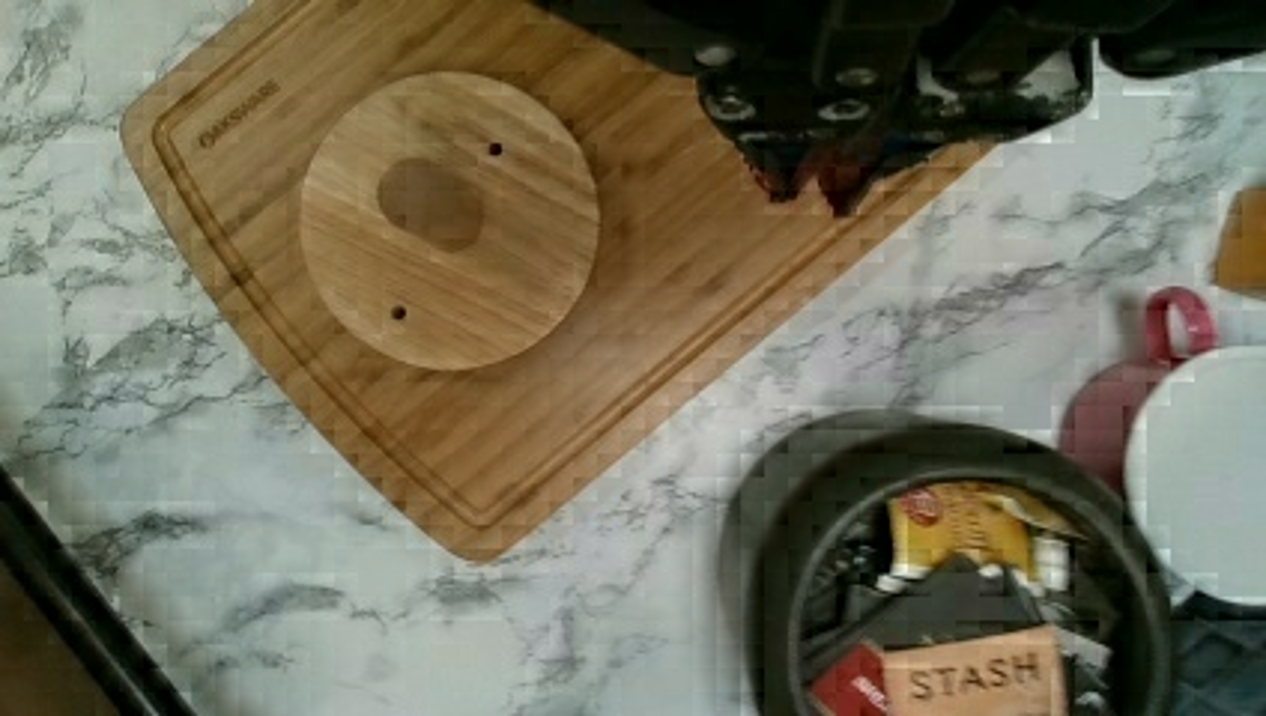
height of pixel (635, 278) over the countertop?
2.0 centimeters
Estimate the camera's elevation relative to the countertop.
48.2 centimeters
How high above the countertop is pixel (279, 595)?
0.0 centimeters
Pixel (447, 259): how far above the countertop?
4.5 centimeters
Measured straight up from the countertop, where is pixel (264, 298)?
2.1 centimeters
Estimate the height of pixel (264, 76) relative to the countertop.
2.1 centimeters
